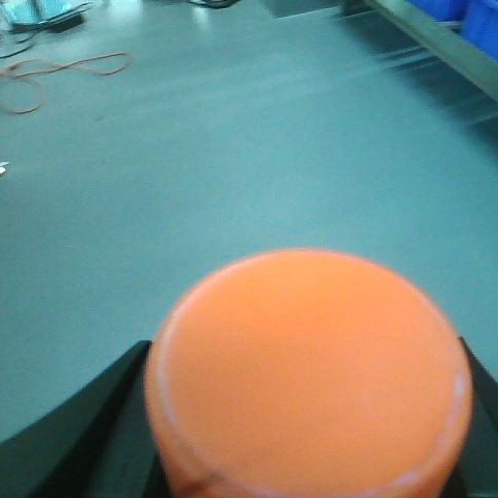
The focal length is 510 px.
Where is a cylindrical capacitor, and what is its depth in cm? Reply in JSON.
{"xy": [308, 374], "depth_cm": 8.4}
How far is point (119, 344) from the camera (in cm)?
136.3
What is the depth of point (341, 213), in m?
1.692
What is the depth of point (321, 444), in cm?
7.4
